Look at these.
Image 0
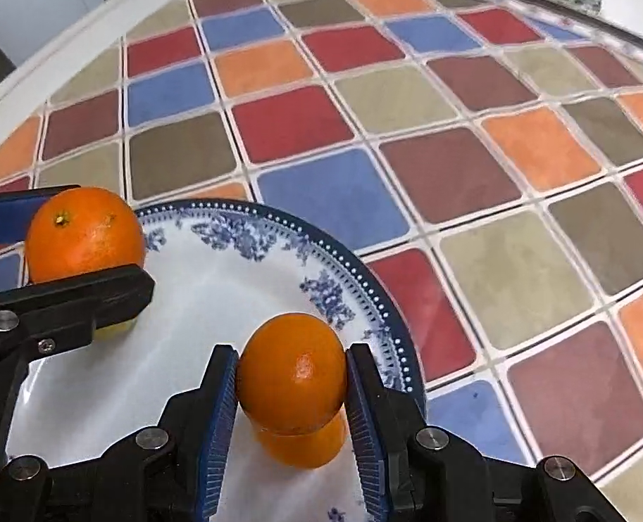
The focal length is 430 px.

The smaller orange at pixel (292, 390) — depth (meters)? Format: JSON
{"answer_m": 0.108}

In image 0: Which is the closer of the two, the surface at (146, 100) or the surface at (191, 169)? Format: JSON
{"answer": "surface at (191, 169)"}

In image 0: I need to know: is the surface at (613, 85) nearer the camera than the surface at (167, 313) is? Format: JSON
{"answer": false}

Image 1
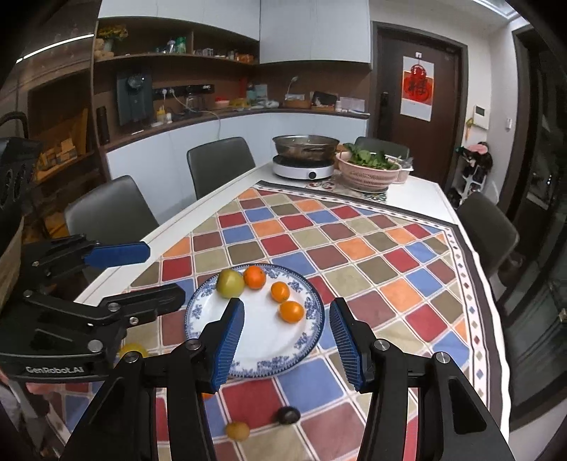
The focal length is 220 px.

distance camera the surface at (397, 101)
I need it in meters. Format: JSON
{"answer_m": 1.621}

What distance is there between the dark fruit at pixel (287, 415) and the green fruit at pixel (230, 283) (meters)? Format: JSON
{"answer_m": 0.212}

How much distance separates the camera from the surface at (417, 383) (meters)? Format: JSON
{"answer_m": 0.062}

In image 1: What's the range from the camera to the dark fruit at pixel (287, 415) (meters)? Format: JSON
{"answer_m": 0.187}

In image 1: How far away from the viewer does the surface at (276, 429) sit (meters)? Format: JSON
{"answer_m": 0.187}

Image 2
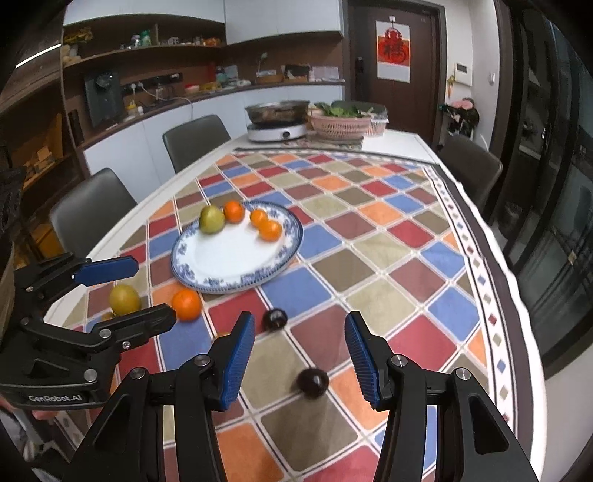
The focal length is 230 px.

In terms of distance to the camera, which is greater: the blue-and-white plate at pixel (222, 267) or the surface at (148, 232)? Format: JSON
{"answer": "surface at (148, 232)"}

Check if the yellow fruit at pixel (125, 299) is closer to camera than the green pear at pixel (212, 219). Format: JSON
{"answer": true}

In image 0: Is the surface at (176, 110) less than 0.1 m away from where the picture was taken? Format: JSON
{"answer": false}

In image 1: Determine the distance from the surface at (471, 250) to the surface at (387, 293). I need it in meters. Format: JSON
{"answer_m": 0.358}

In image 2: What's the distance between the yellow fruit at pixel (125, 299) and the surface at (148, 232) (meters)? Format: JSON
{"answer_m": 0.222}

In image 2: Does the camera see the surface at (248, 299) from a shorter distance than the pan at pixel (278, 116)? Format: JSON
{"answer": true}

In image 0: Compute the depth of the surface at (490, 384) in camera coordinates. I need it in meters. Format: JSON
{"answer_m": 0.179}

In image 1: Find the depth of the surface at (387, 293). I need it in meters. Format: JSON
{"answer_m": 0.360}

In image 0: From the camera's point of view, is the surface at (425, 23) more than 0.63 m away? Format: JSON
{"answer": false}

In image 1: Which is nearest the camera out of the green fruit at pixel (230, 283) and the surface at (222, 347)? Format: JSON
{"answer": "surface at (222, 347)"}

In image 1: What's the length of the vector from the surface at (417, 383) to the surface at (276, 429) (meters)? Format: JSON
{"answer_m": 0.214}

